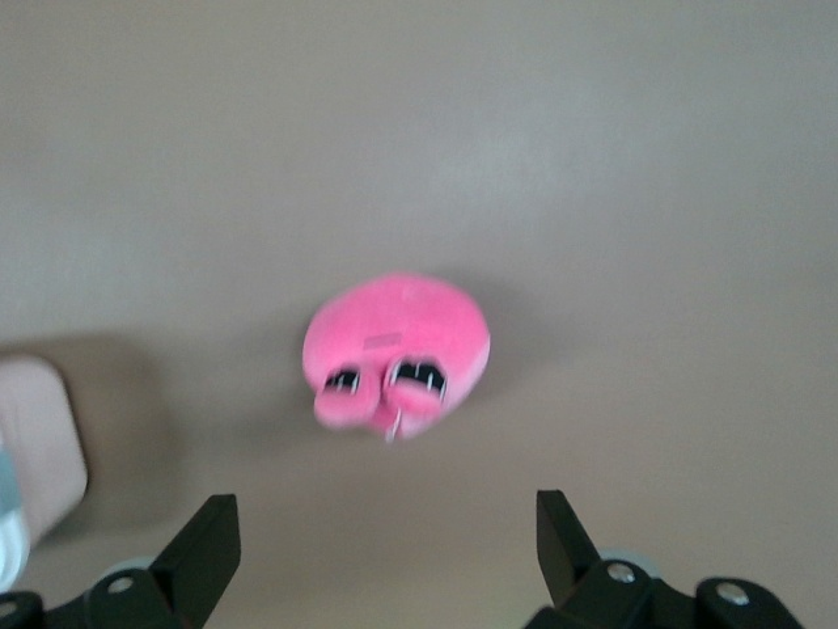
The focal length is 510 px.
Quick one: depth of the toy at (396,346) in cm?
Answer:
about 45.4 centimetres
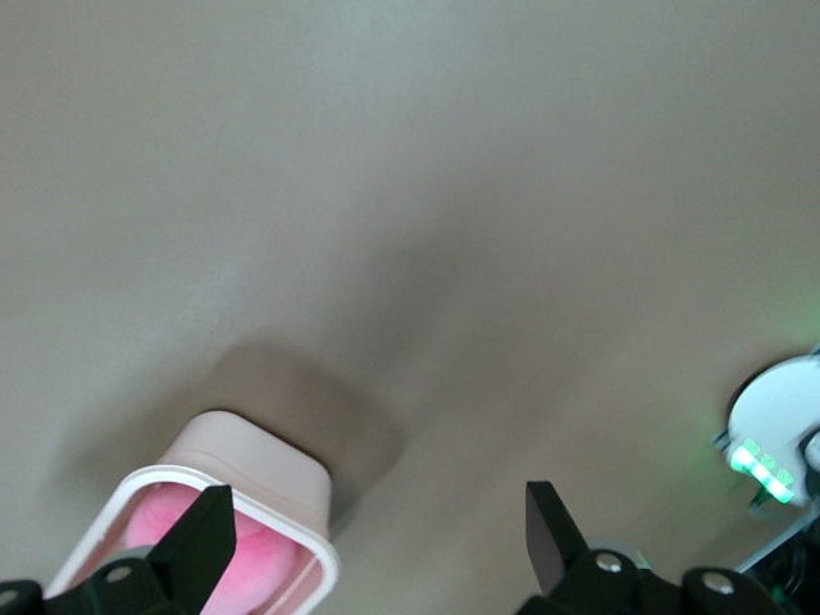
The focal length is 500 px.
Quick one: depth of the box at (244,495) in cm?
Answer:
about 47.7 centimetres
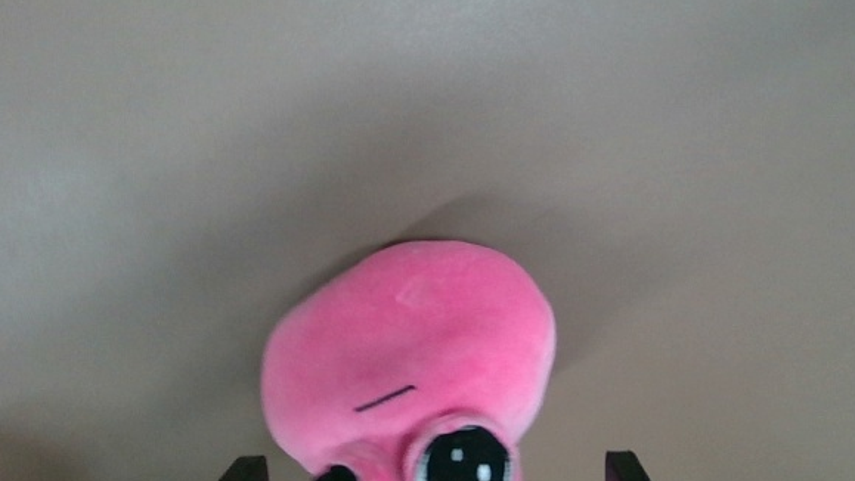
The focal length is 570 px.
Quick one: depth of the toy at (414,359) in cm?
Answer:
about 30.6 centimetres
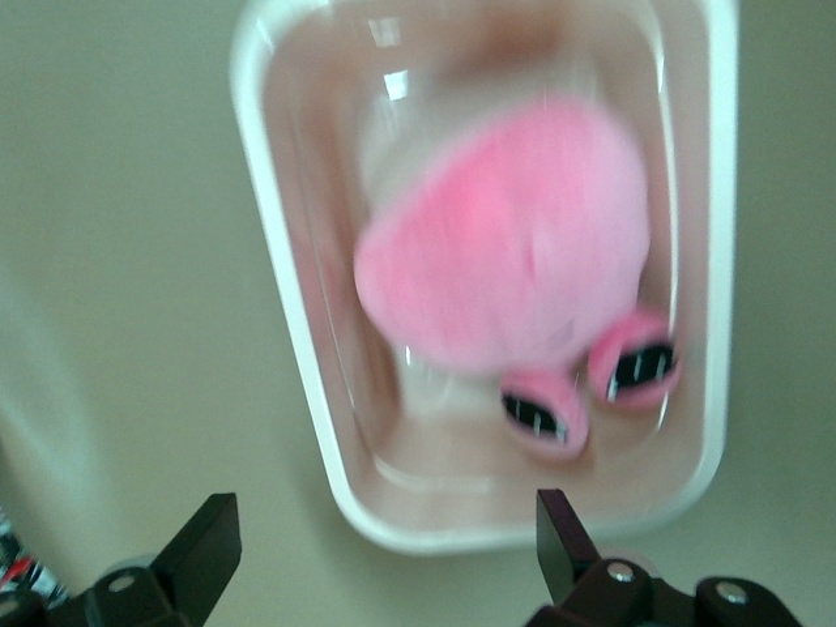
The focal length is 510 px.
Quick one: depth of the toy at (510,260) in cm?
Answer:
about 27.7 centimetres
